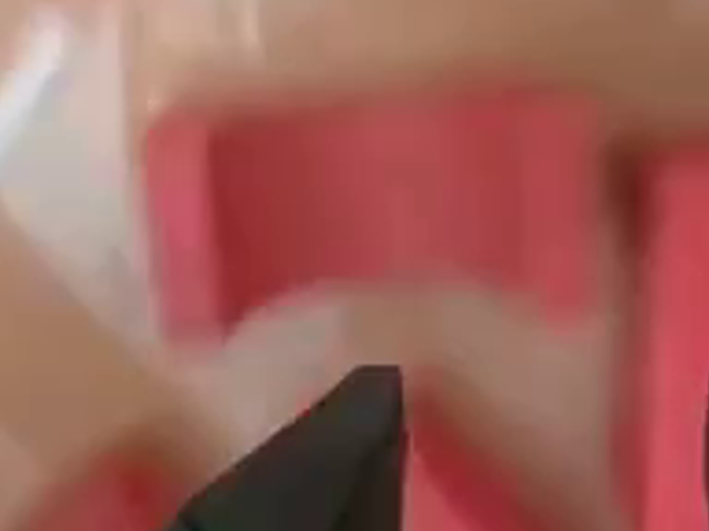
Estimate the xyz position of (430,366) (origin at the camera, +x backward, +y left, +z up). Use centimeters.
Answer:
(-19.6, -1.3, -1.6)

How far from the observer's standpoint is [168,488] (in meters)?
0.195

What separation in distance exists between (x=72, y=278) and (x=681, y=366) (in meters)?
0.095

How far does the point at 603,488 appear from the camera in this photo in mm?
202

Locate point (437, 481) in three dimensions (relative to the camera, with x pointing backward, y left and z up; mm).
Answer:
(-181, -13, -32)

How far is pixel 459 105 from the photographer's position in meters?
0.172

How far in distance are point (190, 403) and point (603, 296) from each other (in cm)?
6.9

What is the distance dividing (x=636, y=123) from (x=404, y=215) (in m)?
0.040

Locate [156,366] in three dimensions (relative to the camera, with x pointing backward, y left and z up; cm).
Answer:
(-19.9, 3.2, -1.6)

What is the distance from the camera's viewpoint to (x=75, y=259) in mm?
192

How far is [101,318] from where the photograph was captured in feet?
0.638

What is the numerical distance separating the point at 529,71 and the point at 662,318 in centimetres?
4.3

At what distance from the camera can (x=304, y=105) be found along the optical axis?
0.183 metres

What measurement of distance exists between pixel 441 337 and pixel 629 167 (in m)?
0.041

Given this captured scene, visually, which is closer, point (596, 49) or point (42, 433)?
point (596, 49)

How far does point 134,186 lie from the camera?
0.189m

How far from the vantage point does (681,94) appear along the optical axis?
18.2 centimetres

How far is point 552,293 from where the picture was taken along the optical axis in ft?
0.589
